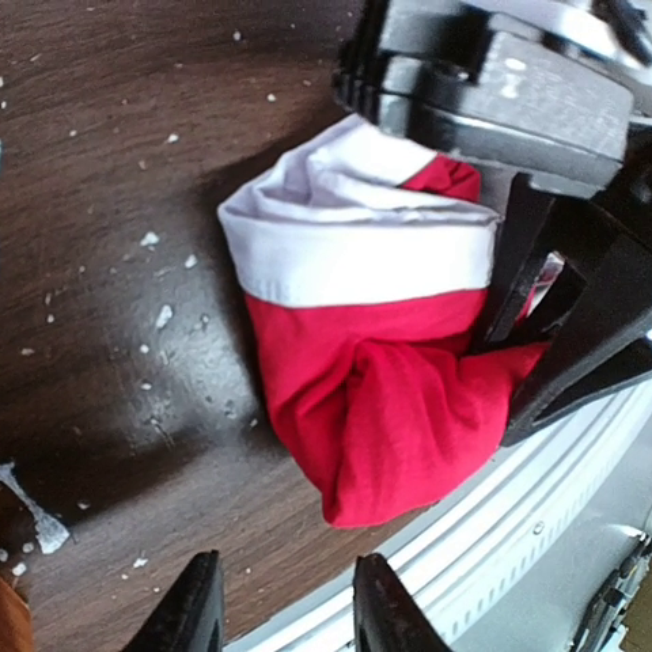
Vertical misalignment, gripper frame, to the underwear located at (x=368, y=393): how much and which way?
up 2.5 cm
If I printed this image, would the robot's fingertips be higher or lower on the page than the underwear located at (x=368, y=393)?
lower
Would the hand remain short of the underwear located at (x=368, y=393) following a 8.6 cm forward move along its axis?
no
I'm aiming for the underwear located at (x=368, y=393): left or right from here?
right
